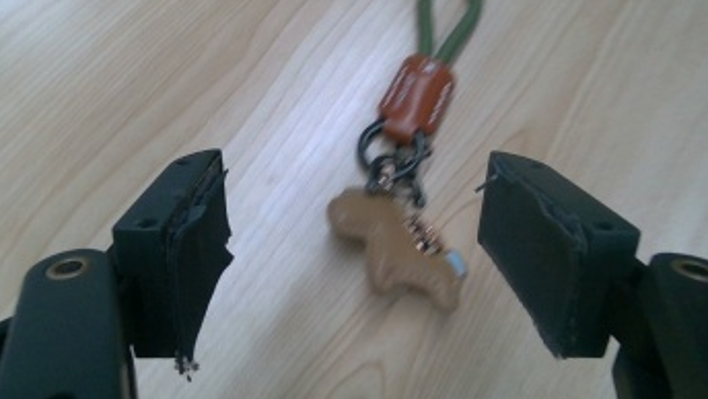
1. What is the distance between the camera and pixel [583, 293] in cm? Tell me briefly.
7.8 cm.
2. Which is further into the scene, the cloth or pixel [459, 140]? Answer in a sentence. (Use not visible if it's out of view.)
not visible
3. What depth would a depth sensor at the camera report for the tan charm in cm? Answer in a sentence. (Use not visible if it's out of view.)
That's 16.4 cm.
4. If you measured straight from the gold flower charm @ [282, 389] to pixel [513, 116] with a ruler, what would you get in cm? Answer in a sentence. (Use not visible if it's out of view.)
not visible
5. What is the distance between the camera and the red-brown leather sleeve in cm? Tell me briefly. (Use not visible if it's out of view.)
Close to 19.0 cm.
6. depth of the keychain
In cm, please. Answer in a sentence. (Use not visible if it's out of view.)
The depth is 18.6 cm.
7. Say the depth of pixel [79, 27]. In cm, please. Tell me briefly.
Roughly 20.1 cm.
